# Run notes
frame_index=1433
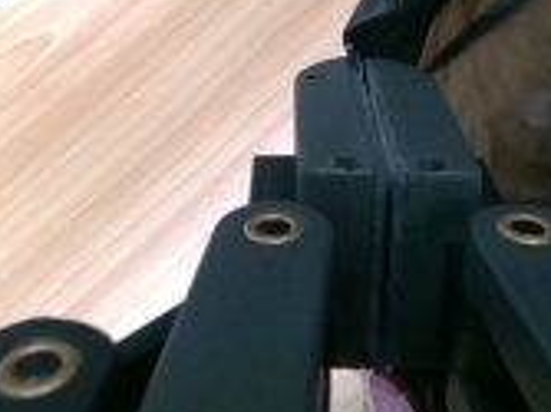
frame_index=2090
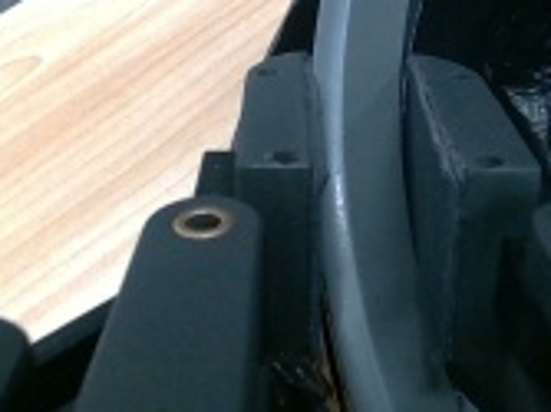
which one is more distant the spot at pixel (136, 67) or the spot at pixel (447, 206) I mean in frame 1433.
The spot at pixel (136, 67).

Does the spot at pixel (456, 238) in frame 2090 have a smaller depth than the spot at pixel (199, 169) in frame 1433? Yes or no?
Yes.

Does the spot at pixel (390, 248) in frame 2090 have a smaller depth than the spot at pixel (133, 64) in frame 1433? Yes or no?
Yes.

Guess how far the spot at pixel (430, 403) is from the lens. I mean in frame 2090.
8.6 centimetres.

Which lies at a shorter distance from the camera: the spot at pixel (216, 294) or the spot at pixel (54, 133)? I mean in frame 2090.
The spot at pixel (216, 294).

